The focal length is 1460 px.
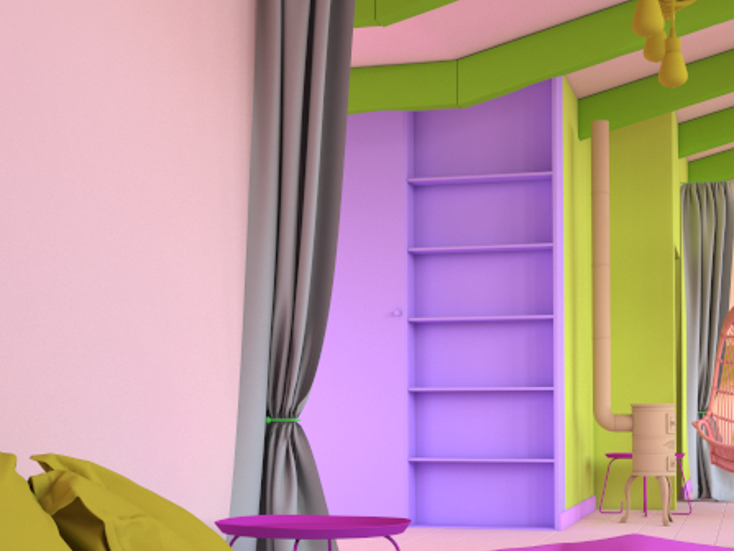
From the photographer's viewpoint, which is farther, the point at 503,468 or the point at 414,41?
the point at 503,468

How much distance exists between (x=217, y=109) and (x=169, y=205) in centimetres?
57

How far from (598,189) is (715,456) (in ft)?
7.13

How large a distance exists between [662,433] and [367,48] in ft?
11.1

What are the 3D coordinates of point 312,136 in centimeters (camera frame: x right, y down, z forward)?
(-19, -49, 523)

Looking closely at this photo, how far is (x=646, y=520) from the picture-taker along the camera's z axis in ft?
33.8

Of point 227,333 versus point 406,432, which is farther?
point 406,432

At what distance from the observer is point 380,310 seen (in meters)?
9.82

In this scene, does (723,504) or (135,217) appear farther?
(723,504)

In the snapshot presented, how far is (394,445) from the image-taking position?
9.72 metres

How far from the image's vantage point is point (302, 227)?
522 cm

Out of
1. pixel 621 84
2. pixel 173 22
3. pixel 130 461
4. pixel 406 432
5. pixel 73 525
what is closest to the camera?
pixel 73 525

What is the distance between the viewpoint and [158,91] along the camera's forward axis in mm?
4475

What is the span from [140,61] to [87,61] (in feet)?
1.20

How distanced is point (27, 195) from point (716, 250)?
995cm

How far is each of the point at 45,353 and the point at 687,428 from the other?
31.5 ft

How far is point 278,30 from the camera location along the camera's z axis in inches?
209

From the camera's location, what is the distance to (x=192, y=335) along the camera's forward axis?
15.4 ft

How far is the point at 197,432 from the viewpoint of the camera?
4698mm

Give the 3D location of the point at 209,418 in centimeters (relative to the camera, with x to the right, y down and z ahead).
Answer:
(-52, 48, 480)

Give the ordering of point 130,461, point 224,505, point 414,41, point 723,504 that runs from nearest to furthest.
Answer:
point 130,461 < point 224,505 < point 414,41 < point 723,504

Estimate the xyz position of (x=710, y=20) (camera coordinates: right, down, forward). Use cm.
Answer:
(200, -148, 870)

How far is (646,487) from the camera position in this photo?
35.0 ft
